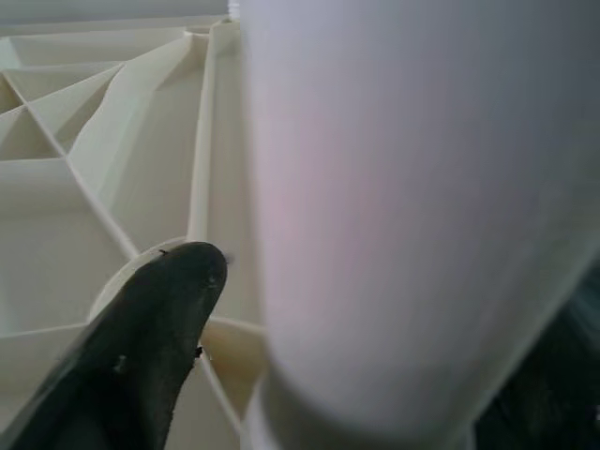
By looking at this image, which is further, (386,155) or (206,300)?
(206,300)

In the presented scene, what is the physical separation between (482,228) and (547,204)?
0.01 metres

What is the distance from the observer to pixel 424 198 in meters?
0.06

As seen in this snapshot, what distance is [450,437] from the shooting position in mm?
64

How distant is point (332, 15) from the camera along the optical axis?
0.203 ft

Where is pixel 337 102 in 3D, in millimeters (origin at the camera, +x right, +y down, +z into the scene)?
(6, -20, 64)

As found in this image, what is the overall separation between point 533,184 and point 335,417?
1.91 inches

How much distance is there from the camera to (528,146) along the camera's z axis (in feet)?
0.17

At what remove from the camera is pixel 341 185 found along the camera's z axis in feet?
0.21

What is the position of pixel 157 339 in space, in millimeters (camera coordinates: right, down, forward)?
(-25, 21, 66)

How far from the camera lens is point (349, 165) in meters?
0.06

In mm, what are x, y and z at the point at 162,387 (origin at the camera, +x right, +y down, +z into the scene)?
(-24, 30, 67)

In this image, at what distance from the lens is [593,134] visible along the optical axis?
0.180 ft

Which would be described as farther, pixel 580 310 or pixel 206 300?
pixel 206 300

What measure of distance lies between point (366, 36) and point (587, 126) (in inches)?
1.32

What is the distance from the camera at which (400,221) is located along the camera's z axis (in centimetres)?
6.0

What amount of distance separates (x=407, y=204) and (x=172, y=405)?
5.8 cm

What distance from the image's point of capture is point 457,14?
5.1 cm

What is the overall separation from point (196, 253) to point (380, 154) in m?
0.05

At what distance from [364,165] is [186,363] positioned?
5.2 centimetres
